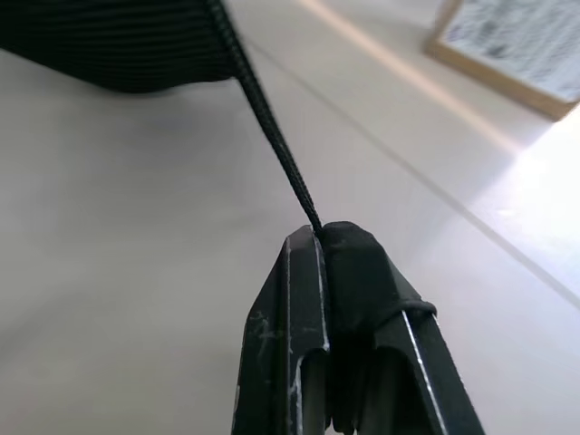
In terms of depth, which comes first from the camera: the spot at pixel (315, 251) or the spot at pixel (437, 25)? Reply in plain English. The spot at pixel (315, 251) is closer.
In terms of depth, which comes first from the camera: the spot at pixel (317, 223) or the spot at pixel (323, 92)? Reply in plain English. The spot at pixel (317, 223) is closer.
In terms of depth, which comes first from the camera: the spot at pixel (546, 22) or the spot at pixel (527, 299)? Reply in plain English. The spot at pixel (527, 299) is closer.
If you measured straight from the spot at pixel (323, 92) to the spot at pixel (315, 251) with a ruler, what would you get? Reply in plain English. Roughly 17.4cm in a straight line.
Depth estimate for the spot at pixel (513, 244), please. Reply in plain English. 19.5cm, roughly.
